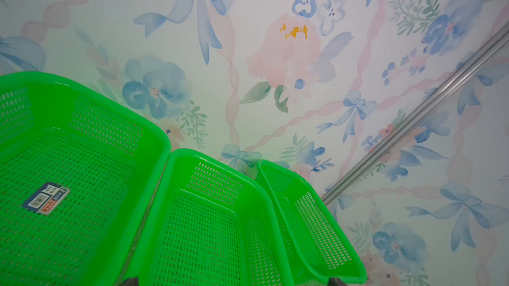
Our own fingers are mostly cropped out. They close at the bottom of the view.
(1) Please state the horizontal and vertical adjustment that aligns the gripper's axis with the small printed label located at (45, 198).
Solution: Left: 0.292 meters / down: 0.085 meters
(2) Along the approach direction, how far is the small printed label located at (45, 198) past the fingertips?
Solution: 0.197 meters
